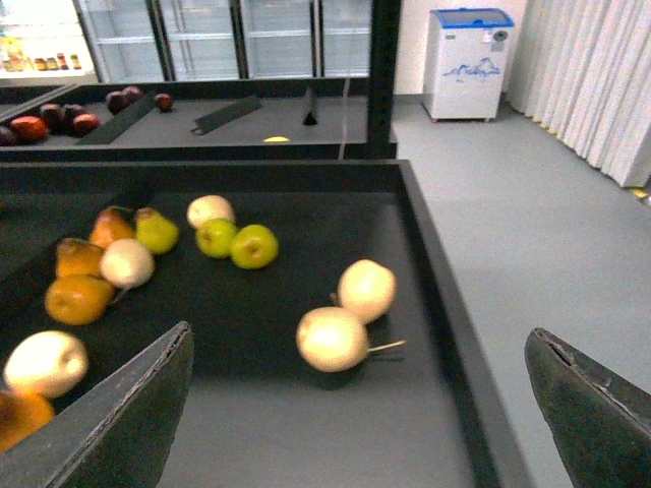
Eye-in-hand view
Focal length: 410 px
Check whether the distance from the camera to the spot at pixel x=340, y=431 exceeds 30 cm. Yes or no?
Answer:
Yes
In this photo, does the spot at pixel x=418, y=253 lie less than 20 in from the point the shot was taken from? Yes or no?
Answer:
No
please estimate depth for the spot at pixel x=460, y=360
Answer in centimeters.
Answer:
Roughly 46.5 cm from the viewpoint.
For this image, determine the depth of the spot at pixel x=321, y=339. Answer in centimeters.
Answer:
I'd say 48.7 cm.
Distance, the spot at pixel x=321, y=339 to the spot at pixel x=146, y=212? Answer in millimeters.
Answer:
The distance is about 459 mm.
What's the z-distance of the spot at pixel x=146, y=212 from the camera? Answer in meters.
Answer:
About 0.753 m.
